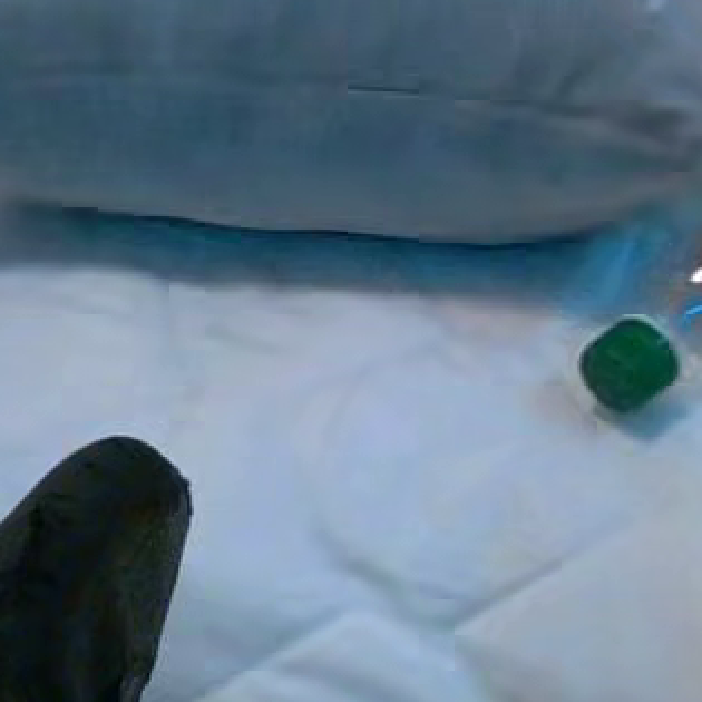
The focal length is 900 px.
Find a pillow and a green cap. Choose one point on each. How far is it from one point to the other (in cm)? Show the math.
Pillow: pixel (422, 63), depth ~ 31.5 cm
Green cap: pixel (629, 364), depth ~ 31.0 cm
Difference in the image plane ~ 12.7 cm
Depth difference = 31.5 - 31.0 = 0.5 cm
Distance = sqrt(difference in the image plane**2 + depth difference**2) = sqrt(12.7**2 + 0.5**2) = 12.7 cm
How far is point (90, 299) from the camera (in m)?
0.412
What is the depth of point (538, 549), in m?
0.303
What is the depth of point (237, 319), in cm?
39.1
